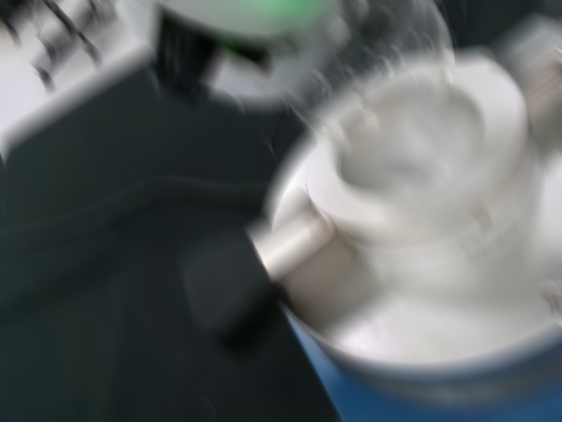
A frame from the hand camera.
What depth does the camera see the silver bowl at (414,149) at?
7.3 inches, roughly.

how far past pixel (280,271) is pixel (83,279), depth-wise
Looks like 10.1 inches.

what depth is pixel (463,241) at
6.6 inches, roughly.

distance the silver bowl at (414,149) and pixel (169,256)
It's about 10.3 inches.

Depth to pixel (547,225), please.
It's about 6.6 inches away.

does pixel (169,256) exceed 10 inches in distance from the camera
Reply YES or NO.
YES

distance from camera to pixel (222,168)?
Close to 17.5 inches.

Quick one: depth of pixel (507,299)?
That's 6.3 inches.

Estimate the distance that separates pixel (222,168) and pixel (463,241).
That's roughly 11.8 inches.

